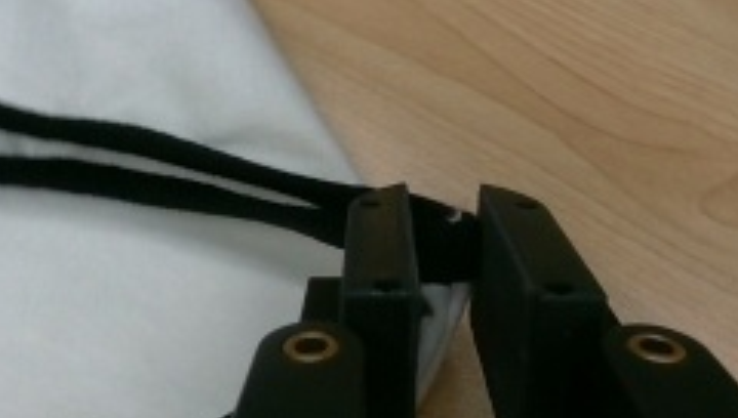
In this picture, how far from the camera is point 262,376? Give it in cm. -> 6.6
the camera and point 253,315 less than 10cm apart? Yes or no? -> No.
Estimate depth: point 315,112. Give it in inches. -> 5.4
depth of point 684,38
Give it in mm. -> 153
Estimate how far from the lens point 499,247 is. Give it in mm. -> 88
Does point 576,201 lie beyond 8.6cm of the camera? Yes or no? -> Yes.
